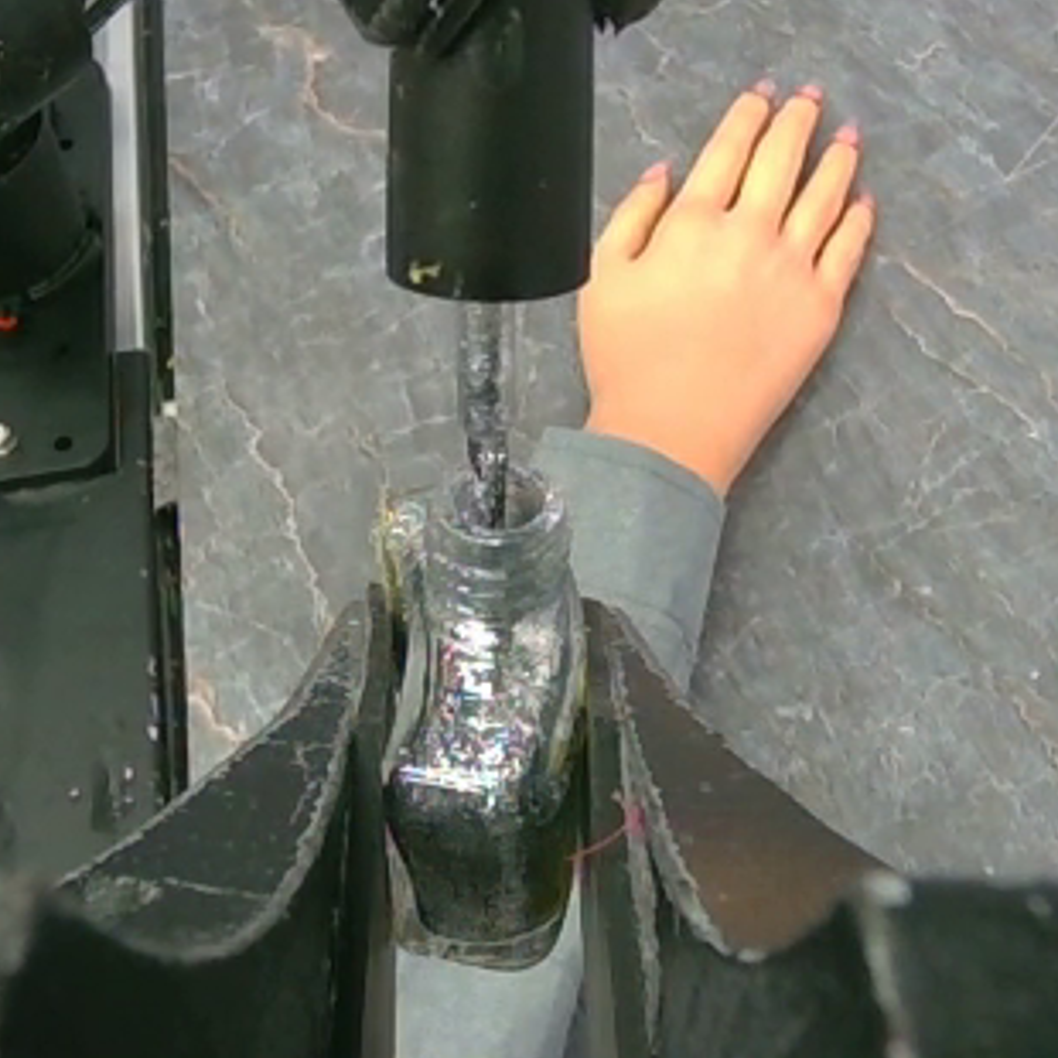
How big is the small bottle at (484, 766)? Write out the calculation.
Actual span ≈ 3.9 cm
Edges: (479, 531), (490, 964)
Span in pixels = √((490 − 479)² + (964 − 531)²) = 433 px
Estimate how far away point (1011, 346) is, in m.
0.463
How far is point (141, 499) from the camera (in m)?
0.438
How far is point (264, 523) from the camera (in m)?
0.434
